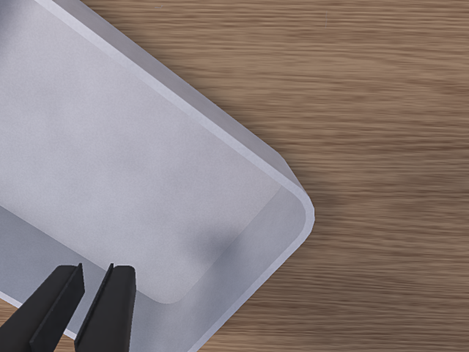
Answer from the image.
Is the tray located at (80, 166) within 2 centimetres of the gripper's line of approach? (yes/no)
no
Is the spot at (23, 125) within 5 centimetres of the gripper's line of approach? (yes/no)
no
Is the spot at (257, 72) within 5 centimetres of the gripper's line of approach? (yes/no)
no
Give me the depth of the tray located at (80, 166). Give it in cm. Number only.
17.2
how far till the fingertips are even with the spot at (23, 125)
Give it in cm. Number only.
7.1
